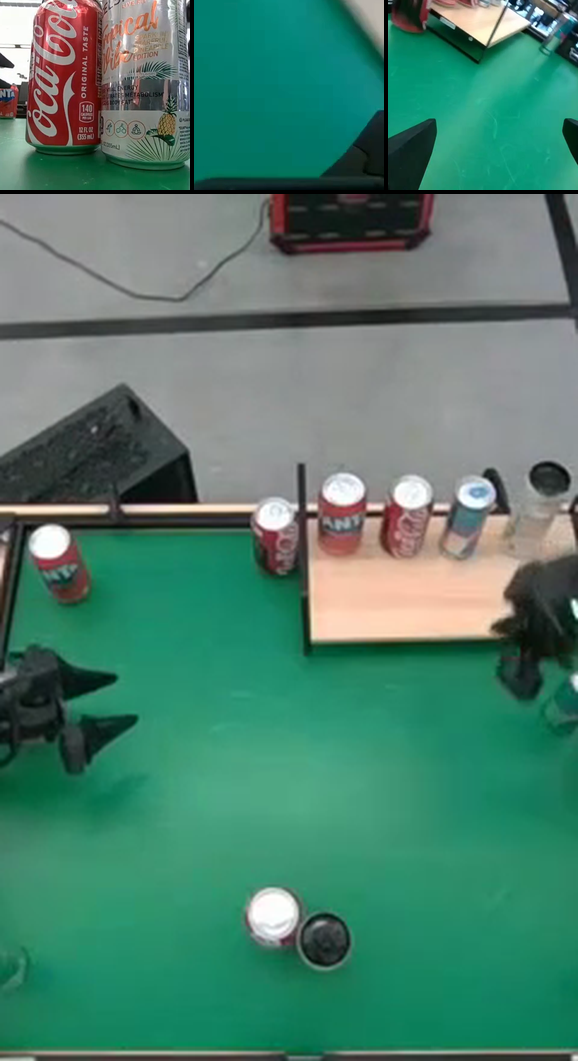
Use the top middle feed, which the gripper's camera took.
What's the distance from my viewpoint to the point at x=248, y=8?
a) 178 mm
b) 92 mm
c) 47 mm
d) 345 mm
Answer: d) 345 mm
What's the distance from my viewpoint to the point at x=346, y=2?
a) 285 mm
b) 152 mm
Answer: a) 285 mm
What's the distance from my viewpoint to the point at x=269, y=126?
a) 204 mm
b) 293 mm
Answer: b) 293 mm
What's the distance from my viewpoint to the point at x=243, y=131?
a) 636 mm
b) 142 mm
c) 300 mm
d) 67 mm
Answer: c) 300 mm
